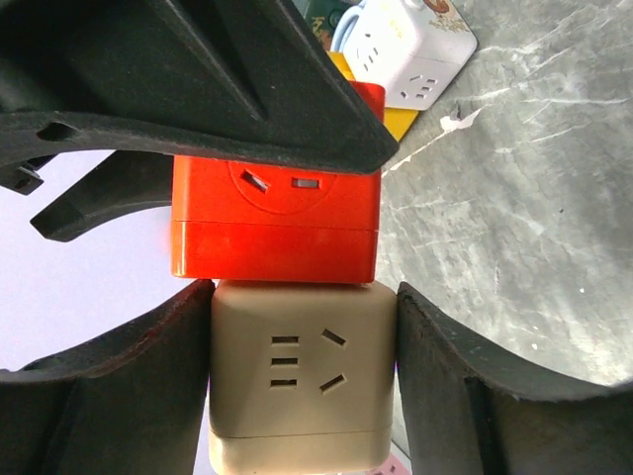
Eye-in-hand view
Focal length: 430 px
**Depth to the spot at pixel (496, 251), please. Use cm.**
~26.6 centimetres

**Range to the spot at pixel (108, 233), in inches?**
~27.7 inches

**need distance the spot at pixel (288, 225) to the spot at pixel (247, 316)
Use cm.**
~2.8 centimetres

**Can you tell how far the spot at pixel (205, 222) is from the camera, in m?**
~0.119 metres

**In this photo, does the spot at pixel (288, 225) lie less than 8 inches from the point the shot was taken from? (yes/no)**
yes

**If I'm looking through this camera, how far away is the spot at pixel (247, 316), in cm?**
~11.9 centimetres

